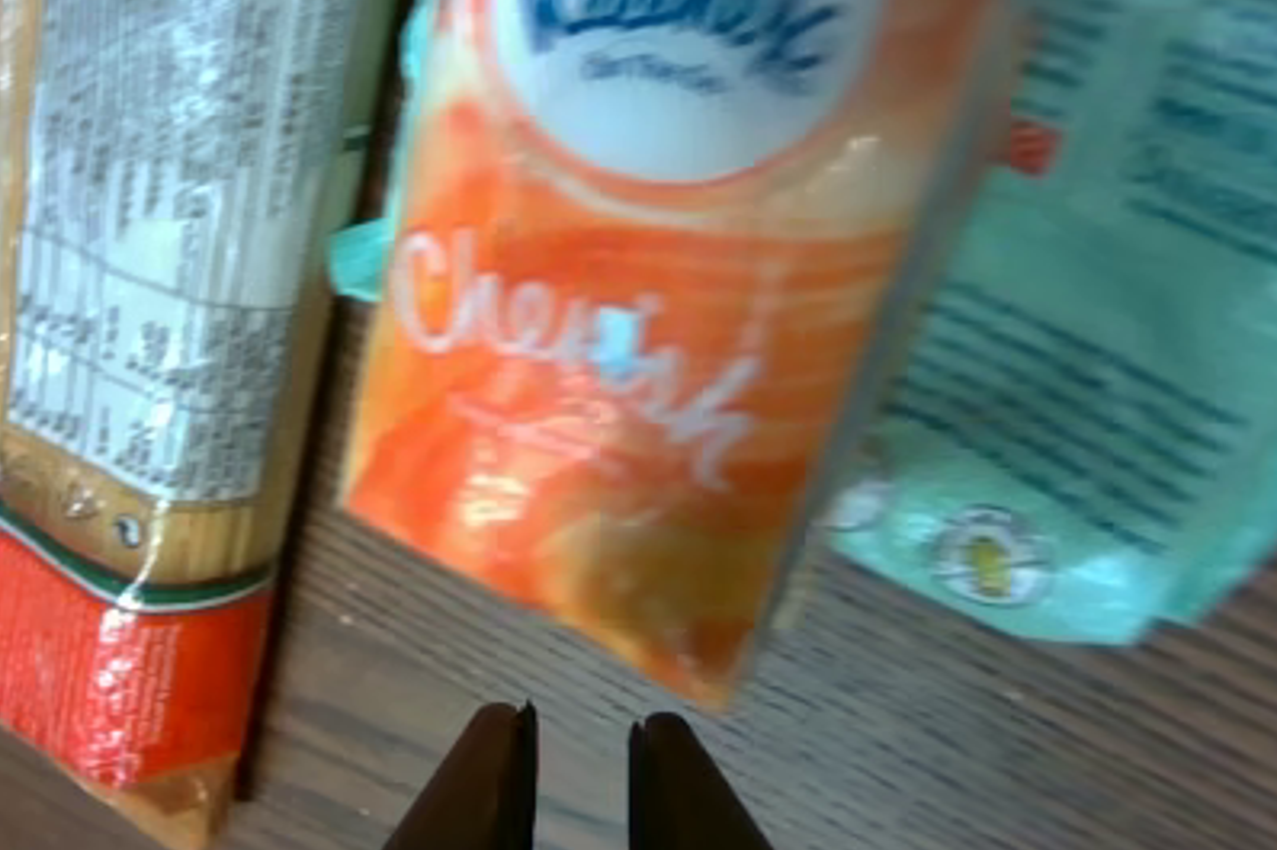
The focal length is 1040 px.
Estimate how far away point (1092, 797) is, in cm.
14.4
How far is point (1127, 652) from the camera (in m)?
0.14
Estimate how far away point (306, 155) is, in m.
0.14
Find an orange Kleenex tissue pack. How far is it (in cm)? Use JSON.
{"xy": [717, 81], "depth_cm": 8.8}
